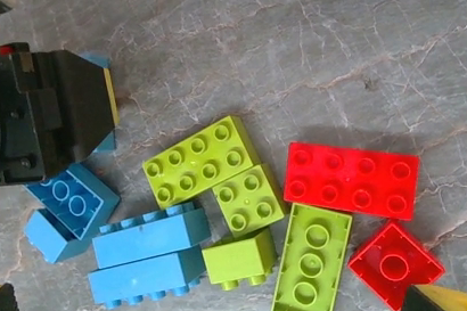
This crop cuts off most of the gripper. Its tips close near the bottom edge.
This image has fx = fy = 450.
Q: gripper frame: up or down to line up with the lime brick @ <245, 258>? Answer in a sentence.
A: In the end effector's frame, the vertical direction toward the lime brick @ <245, 258> is down.
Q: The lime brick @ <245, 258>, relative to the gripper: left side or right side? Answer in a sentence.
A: I'm going with right.
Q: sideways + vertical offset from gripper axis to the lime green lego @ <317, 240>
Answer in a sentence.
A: It's 6.0 cm to the right and 8.3 cm down in the gripper's frame.
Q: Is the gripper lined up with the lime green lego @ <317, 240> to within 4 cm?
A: no
